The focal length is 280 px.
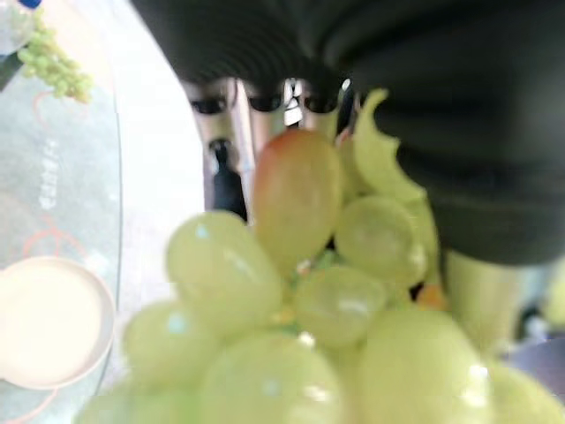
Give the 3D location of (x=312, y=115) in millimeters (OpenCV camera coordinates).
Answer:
(9, -43, 106)

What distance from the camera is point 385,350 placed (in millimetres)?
67

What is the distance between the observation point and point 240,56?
71 millimetres

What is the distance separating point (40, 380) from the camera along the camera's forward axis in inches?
14.22

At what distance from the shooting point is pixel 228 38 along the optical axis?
65 mm

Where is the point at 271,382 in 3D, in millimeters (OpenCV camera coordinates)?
(-4, 38, 69)

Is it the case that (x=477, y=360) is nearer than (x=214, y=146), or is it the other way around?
(x=477, y=360)

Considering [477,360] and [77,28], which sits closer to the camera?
[477,360]

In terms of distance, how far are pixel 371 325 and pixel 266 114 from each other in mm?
81

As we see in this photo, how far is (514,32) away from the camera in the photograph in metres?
0.039

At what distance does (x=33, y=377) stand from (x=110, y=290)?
18.2 cm

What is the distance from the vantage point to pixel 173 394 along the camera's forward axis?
0.073 m

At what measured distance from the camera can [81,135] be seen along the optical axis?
1.987 ft

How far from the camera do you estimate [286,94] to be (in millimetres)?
102

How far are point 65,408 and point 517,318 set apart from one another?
0.541 meters

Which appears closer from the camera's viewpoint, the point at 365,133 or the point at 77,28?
the point at 365,133

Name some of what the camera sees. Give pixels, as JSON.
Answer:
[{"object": "pale plate", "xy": [49, 322]}]
